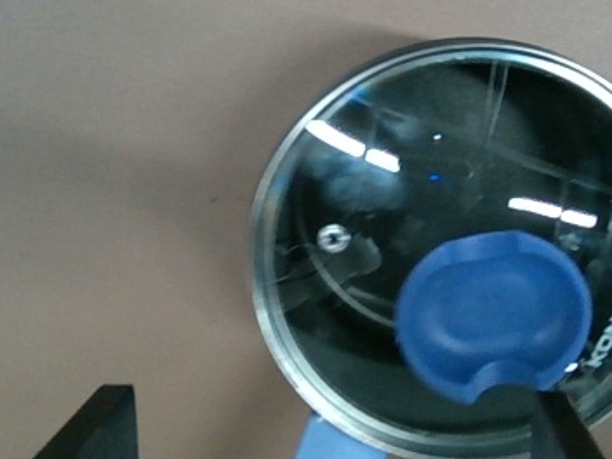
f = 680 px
| the lid @ (454, 139) lateral offset | 1.7 inches to the right |
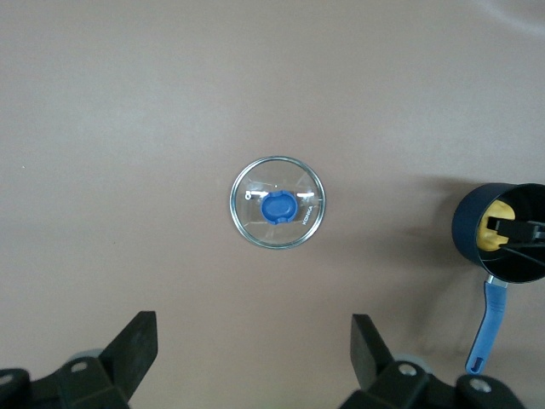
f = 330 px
| the lid @ (277, 193) lateral offset | 0.5 inches to the right |
